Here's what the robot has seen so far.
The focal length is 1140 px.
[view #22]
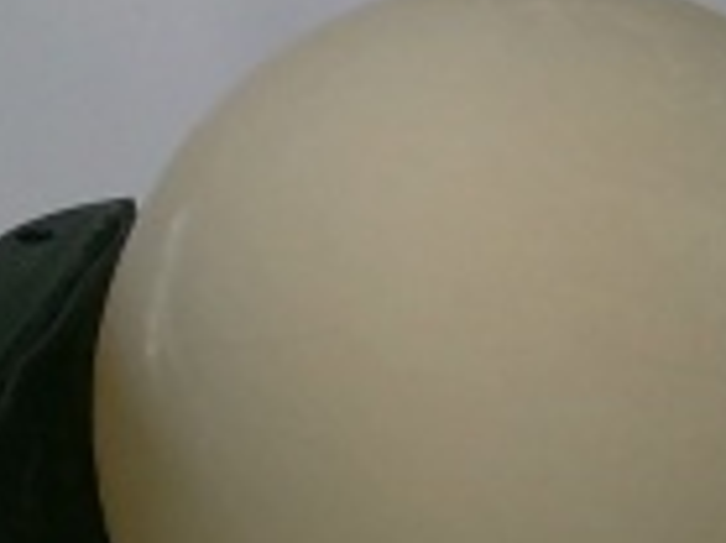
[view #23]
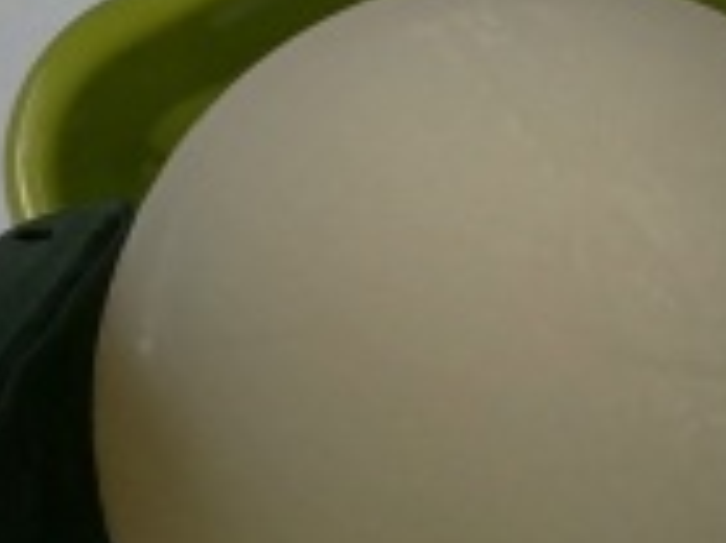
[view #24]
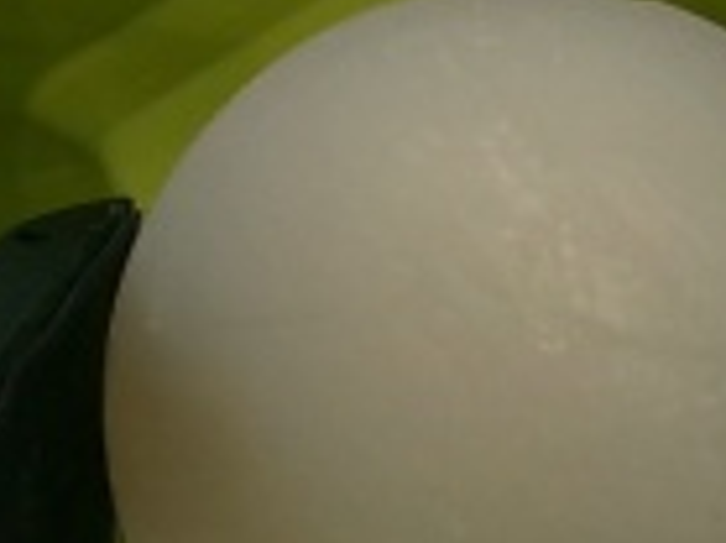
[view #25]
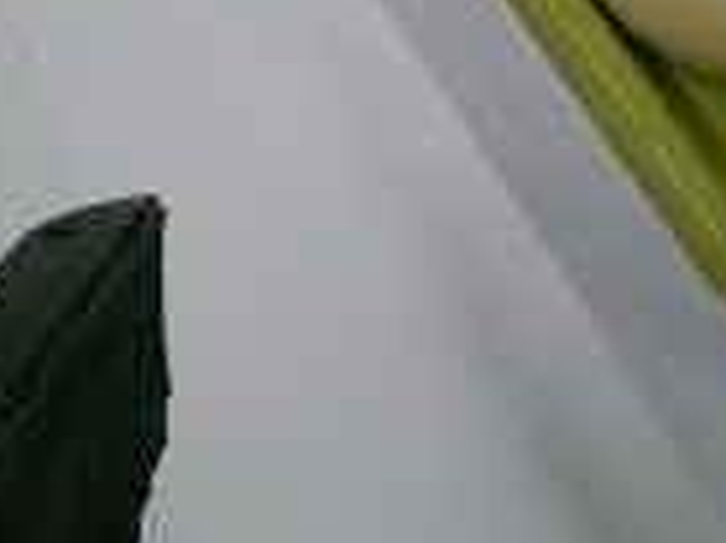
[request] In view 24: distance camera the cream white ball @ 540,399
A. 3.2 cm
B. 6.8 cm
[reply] B.
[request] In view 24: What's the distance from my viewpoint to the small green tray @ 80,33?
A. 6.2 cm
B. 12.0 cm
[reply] B.
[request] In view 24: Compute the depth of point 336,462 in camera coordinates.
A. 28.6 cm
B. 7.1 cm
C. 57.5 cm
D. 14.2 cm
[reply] B.
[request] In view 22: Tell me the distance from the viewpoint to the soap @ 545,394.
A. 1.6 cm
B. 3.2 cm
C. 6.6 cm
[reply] C.
